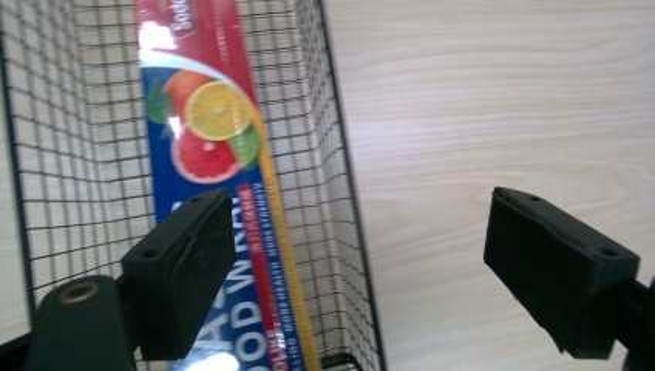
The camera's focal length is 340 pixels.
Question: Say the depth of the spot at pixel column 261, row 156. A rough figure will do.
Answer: 15 cm

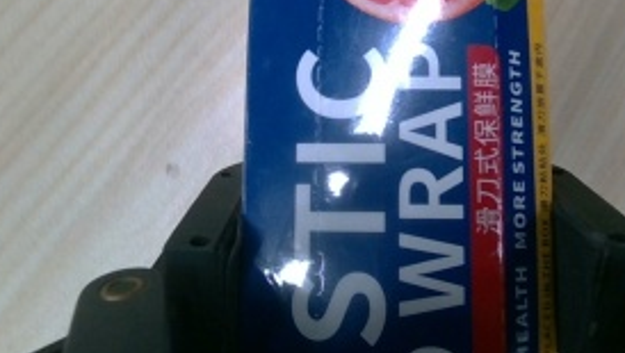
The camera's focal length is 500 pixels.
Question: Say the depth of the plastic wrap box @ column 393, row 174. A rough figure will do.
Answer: 6 cm

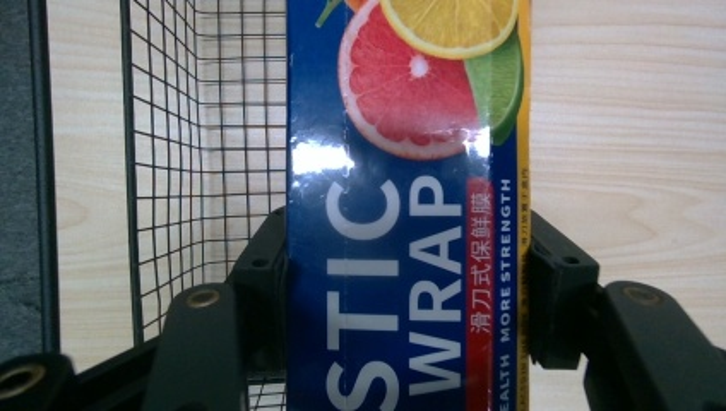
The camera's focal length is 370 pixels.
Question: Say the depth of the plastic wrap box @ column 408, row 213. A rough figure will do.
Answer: 8 cm

